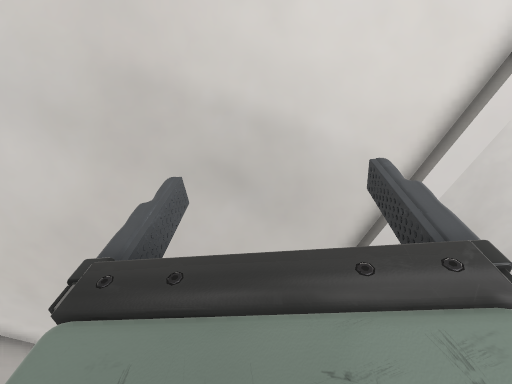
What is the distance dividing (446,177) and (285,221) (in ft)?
0.485

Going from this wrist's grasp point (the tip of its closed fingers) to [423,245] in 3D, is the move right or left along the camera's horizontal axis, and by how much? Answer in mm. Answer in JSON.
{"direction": "right", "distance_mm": 35}

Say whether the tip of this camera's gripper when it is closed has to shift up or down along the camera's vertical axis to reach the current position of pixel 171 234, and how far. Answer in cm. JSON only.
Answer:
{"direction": "down", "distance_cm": 2.9}

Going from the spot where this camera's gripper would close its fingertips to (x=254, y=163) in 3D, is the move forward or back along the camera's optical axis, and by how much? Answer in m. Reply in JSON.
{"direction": "forward", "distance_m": 0.083}

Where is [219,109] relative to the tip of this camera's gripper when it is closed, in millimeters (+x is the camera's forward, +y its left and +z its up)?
(60, 41, 63)

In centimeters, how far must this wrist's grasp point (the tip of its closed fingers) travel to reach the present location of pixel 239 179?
9.7

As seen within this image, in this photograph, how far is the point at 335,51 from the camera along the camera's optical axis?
19.8 centimetres

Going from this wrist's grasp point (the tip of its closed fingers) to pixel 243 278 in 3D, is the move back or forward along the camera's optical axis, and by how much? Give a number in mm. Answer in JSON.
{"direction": "back", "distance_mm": 93}

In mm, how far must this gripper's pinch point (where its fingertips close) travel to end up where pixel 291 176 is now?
92

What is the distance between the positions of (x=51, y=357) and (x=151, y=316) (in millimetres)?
20

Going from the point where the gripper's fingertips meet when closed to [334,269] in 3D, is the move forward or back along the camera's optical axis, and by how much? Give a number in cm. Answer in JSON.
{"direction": "back", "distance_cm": 9.5}

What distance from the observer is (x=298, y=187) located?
0.257 m

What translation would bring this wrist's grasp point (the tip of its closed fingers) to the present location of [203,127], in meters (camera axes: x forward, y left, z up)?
(0.068, 0.056, 0.050)

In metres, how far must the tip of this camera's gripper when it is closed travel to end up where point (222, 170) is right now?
0.099

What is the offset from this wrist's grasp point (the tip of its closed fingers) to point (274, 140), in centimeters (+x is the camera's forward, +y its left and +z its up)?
(7.1, -0.6, 3.9)

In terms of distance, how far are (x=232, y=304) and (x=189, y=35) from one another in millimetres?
200

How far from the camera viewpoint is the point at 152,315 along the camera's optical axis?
2.56 inches

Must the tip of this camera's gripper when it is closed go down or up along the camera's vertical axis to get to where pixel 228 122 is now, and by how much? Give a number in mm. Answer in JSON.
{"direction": "up", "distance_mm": 54}

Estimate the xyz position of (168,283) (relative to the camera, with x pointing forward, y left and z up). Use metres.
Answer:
(0.072, 0.024, -0.025)

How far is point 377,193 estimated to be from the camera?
0.470 ft
